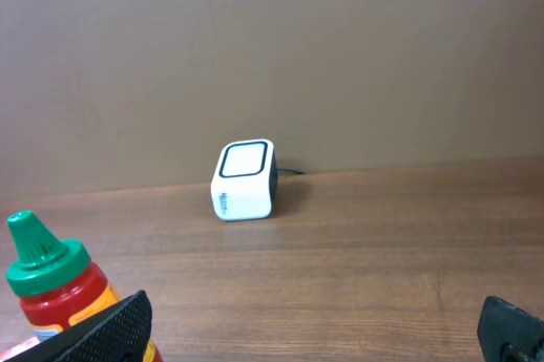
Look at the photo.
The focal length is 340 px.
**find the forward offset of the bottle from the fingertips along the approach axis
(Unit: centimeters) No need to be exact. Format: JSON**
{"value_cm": 8}

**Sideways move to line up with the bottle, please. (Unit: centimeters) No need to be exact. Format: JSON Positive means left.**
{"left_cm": 14}

